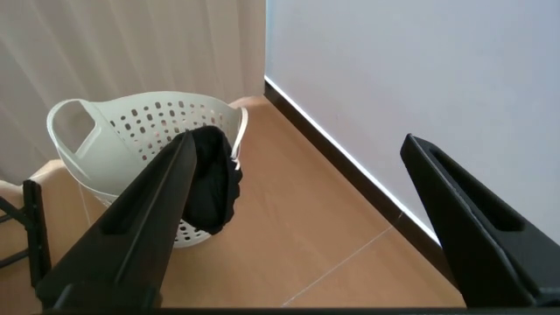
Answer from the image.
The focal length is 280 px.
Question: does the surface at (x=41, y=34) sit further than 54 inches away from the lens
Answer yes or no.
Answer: no

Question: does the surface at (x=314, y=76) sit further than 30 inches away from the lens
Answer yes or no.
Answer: yes

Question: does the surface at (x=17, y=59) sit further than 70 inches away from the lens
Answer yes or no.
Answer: no

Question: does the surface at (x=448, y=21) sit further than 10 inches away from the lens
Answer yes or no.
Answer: yes

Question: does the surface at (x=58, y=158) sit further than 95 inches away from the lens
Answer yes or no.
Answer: no

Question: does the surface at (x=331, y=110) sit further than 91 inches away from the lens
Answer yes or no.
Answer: no

